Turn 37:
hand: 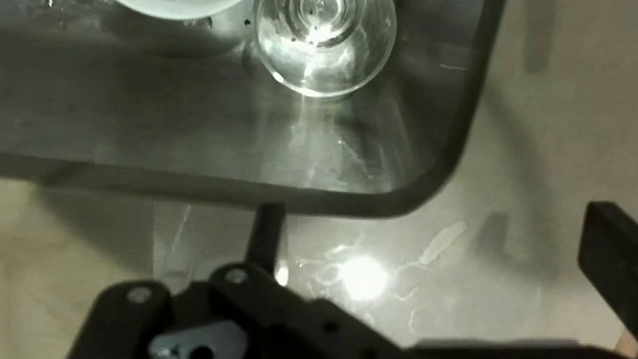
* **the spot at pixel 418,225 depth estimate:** 215 millimetres
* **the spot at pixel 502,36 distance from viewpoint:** 182 millimetres
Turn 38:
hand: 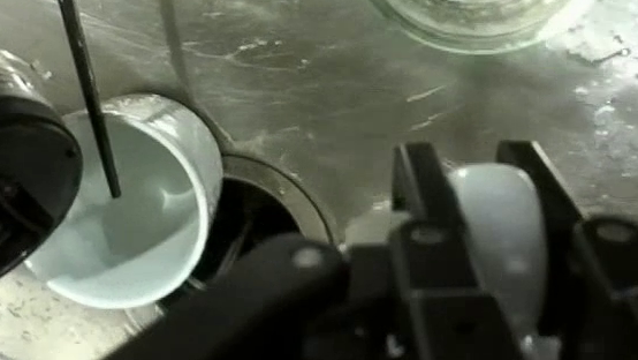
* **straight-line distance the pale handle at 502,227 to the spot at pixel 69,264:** 280 millimetres
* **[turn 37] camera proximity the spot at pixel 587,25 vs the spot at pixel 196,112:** the spot at pixel 587,25
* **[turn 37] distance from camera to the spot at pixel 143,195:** 208 millimetres
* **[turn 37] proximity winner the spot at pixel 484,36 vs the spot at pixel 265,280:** the spot at pixel 265,280
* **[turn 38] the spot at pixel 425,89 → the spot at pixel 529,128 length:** 52 millimetres
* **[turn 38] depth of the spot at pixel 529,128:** 394 millimetres
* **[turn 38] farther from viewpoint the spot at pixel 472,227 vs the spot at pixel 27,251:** the spot at pixel 27,251
